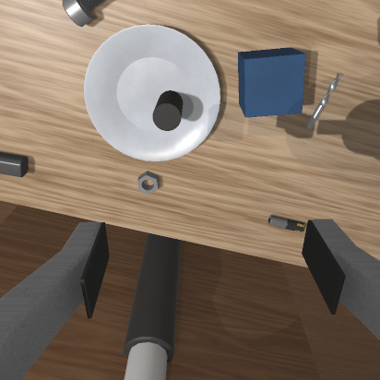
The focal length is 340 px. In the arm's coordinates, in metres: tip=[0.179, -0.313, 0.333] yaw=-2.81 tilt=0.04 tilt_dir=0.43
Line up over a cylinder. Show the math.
Cylinder: pixel (168, 111)
Spot straight below the gripper: (199, 93)
Offset right in the image ≈ -0.033 m
Offset up in the image ≈ -0.006 m
Image right, in the arm's axes = (cos(yaw), sin(yaw)) = (cos(-2.81), sin(-2.81)) = (-0.946, -0.326)
Image up, in the arm's axes = (-sin(yaw), cos(yaw)) = (0.326, -0.946)
Move = offset right × image right + offset up × image up = -0.033 × (-0.946, -0.326) + (-0.006) × (0.326, -0.946) = (0.029, 0.016) m
Target = tip + move = (0.179, -0.313) + (0.029, 0.016) = (0.208, -0.297) m
Distance to move = √(0.029² + 0.016²) = 0.033 m
Lined up to begin with (within 0.02 m)? 0.033 ≥ 0.02, so no
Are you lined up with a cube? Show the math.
Cube: pixel (271, 81)
Spot straight below the gripper: (199, 93)
Offset right in the image ≈ 0.072 m
Offset up in the image ≈ 0.023 m
Image right, in the arm's axes = (cos(yaw), sin(yaw)) = (cos(-2.81), sin(-2.81)) = (-0.946, -0.326)
Image up, in the arm's axes = (-sin(yaw), cos(yaw)) = (0.326, -0.946)
Move = offset right × image right + offset up × image up = 0.072 × (-0.946, -0.326) + 0.023 × (0.326, -0.946) = (-0.061, -0.045) m
Target = tip + move = (0.179, -0.313) + (-0.061, -0.045) = (0.118, -0.358) m
Distance to move = √((-0.061)² + (-0.045)²) = 0.076 m
Lined up (within 0.02 m)? 0.076 ≥ 0.02, so no
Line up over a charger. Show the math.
Charger: pixel (6, 163)
Spot straight below the gripper: (199, 93)
Offset right in the image ≈ -0.243 m
Offset up in the image ≈ -0.086 m
Image right, in the arm's axes = (cos(yaw), sin(yaw)) = (cos(-2.81), sin(-2.81)) = (-0.946, -0.326)
Image up, in the arm's axes = (-sin(yaw), cos(yaw)) = (0.326, -0.946)
Move = offset right × image right + offset up × image up = -0.243 × (-0.946, -0.326) + (-0.086) × (0.326, -0.946) = (0.202, 0.161) m
Target = tip + move = (0.179, -0.313) + (0.202, 0.161) = (0.381, -0.152) m
Distance to move = √(0.202² + 0.161²) = 0.258 m
Lined up to begin with (within 0.02 m)? 0.258 ≥ 0.02, so no
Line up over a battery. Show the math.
Battery: pixel (286, 223)
Spot straight below the gripper: (199, 93)
Offset right in the image ≈ 0.124 m
Offset up in the image ≈ -0.180 m
Image right, in the arm's axes = (cos(yaw), sin(yaw)) = (cos(-2.81), sin(-2.81)) = (-0.946, -0.326)
Image up, in the arm's axes = (-sin(yaw), cos(yaw)) = (0.326, -0.946)
Move = offset right × image right + offset up × image up = 0.124 × (-0.946, -0.326) + (-0.180) × (0.326, -0.946) = (-0.176, 0.130) m
Target = tip + move = (0.179, -0.313) + (-0.176, 0.130) = (0.003, -0.183) m
Distance to move = √((-0.176)² + 0.130²) = 0.219 m
Lined up to begin with (within 0.02 m)? 0.219 ≥ 0.02, so no
